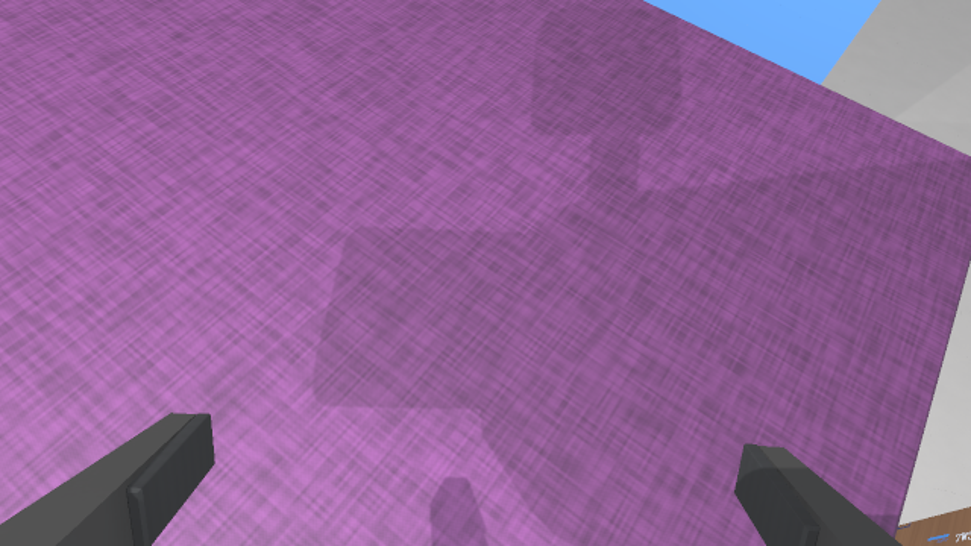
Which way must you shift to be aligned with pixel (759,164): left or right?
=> In the photo, pixel (759,164) is found to the right of the gripper.
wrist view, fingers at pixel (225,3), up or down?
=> To point right at pixel (225,3), the image-frame shift for the gripper is up.
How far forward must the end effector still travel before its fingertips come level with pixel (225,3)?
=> The gripper's remaining advance to be level with pixel (225,3) is 0.263 m.
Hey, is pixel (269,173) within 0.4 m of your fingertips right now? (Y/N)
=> Y
